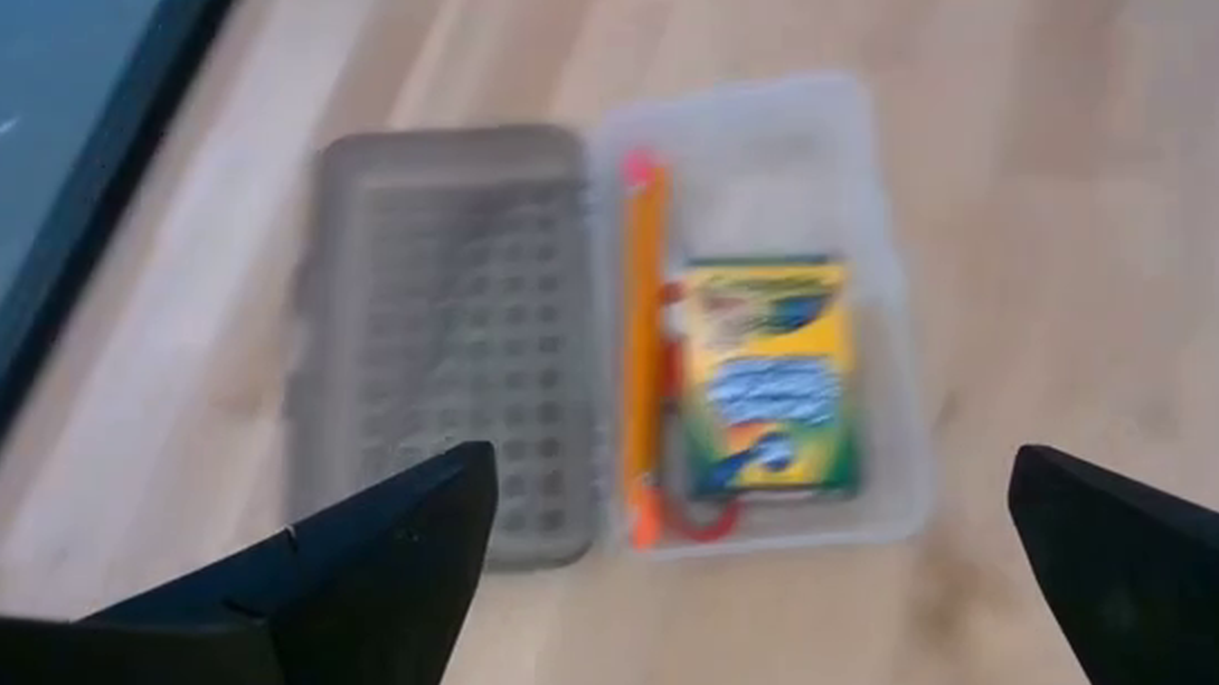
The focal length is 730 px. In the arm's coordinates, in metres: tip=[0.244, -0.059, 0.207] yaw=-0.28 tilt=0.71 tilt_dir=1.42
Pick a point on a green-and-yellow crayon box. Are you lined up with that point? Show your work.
Green-and-yellow crayon box: pixel (772, 379)
Going straight down, the gripper lands at: (769, 582)
Gap right in the picture ≈ 0.005 m
Gap up in the picture ≈ 0.077 m
Picture right, in the arm's axes = (cos(yaw), sin(yaw)) = (cos(-0.28), sin(-0.28)) = (0.961, -0.276)
Picture up, in the arm's axes = (-sin(yaw), cos(yaw)) = (0.276, 0.961)
Move = gap right × picture right + gap up × picture up = 0.005 × (0.961, -0.276) + 0.077 × (0.276, 0.961) = (0.026, 0.073) m
Goal = tip + move = (0.244, -0.059) + (0.026, 0.073) = (0.270, 0.014) m
Length of the move = √(0.026² + 0.073²) = 0.077 m
Lined up (within 0.02 m)? 0.077 ≥ 0.02, so no
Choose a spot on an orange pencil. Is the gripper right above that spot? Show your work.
Orange pencil: pixel (645, 334)
Going straight down, the gripper lands at: (769, 582)
Gap right in the picture ≈ -0.052 m
Gap up in the picture ≈ 0.109 m
Picture right, in the arm's axes = (cos(yaw), sin(yaw)) = (cos(-0.28), sin(-0.28)) = (0.961, -0.276)
Picture up, in the arm's axes = (-sin(yaw), cos(yaw)) = (0.276, 0.961)
Move = gap right × picture right + gap up × picture up = -0.052 × (0.961, -0.276) + 0.109 × (0.276, 0.961) = (-0.020, 0.119) m
Goal = tip + move = (0.244, -0.059) + (-0.020, 0.119) = (0.224, 0.060) m
Length of the move = √((-0.020)² + 0.119²) = 0.121 m
Lined up (within 0.02 m)? 0.121 ≥ 0.02, so no
